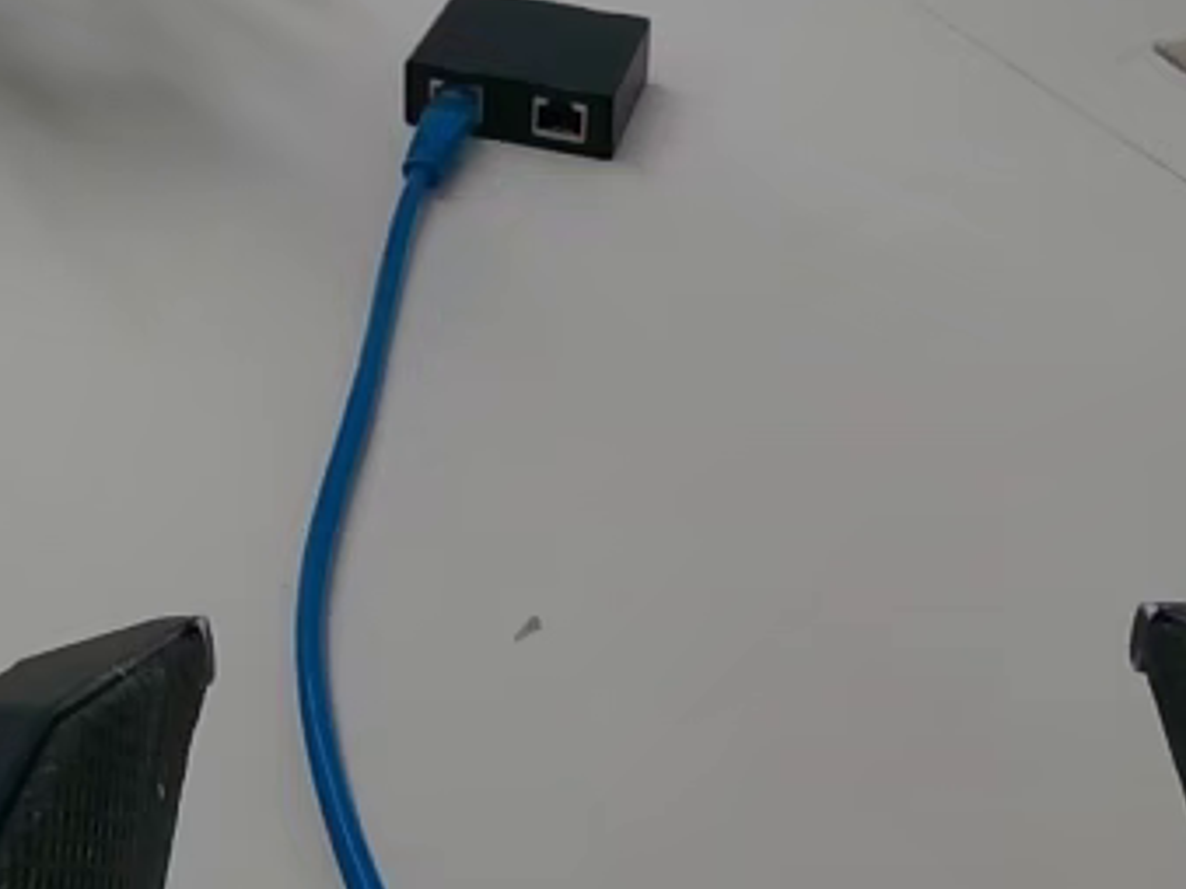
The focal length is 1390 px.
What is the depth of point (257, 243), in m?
0.296
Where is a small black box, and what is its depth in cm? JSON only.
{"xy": [561, 75], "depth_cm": 32.3}
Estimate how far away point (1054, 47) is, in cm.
38.0
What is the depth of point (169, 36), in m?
0.354
